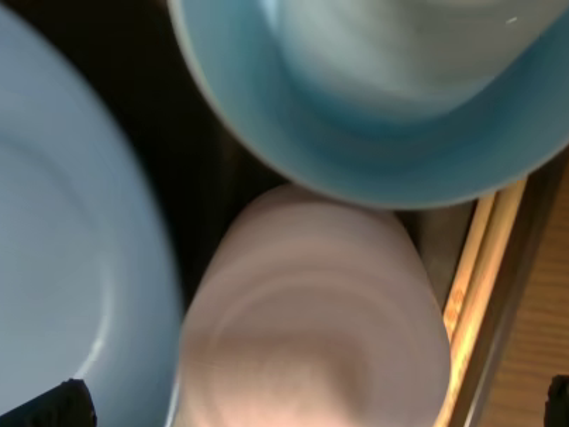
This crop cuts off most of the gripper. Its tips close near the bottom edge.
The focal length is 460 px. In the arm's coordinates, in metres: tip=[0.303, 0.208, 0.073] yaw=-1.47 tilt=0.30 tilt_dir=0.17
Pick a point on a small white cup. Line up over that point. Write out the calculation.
Small white cup: pixel (314, 338)
Where the gripper would land: (309, 417)
Gap right in the picture: about 0.001 m
Gap up in the picture: about 0.018 m
Picture right, in the arm's axes = (cos(yaw), sin(yaw)) = (cos(-1.47), sin(-1.47)) = (0.101, -0.995)
Picture up, in the arm's axes = (-sin(yaw), cos(yaw)) = (0.995, 0.101)
Move = gap right * picture right + gap up * picture up = 0.001 * (0.101, -0.995) + 0.018 * (0.995, 0.101) = (0.018, 0.001) m
New position = tip + move = (0.303, 0.208) + (0.018, 0.001) = (0.321, 0.209) m
Length of the move = sqrt(0.018^2 + 0.001^2) = 0.018 m
Lined up before the move (within 0.02 m)? 0.018 < 0.02, so yes
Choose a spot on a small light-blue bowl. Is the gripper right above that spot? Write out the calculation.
Small light-blue bowl: pixel (406, 166)
Where the gripper would land: (309, 417)
Gap right in the picture: about 0.029 m
Gap up in the picture: about 0.054 m
Picture right, in the arm's axes = (cos(yaw), sin(yaw)) = (cos(-1.47), sin(-1.47)) = (0.101, -0.995)
Picture up, in the arm's axes = (-sin(yaw), cos(yaw)) = (0.995, 0.101)
Move = gap right * picture right + gap up * picture up = 0.029 * (0.101, -0.995) + 0.054 * (0.995, 0.101) = (0.057, -0.023) m
New position = tip + move = (0.303, 0.208) + (0.057, -0.023) = (0.360, 0.185) m
Length of the move = sqrt(0.057^2 + (-0.023)^2) = 0.061 m
Lined up (within 0.02 m)? 0.061 >= 0.02, so no
